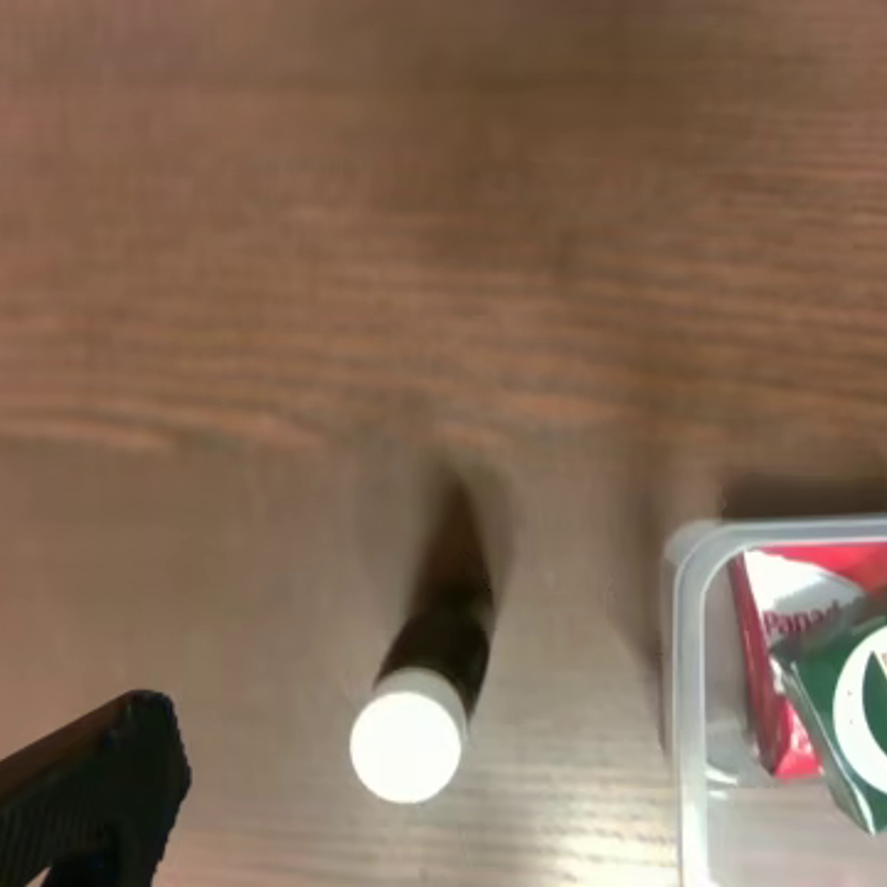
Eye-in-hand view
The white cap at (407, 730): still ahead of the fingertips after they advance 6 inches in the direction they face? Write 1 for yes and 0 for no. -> 0
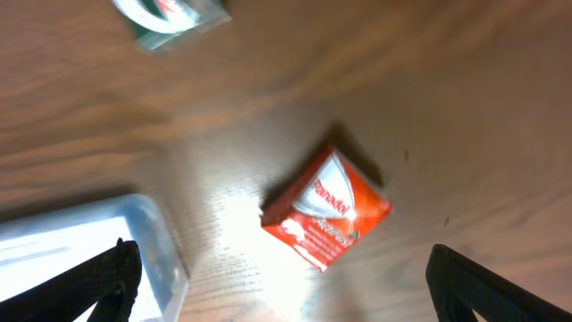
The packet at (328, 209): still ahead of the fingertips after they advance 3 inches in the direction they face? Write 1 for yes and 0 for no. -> 1
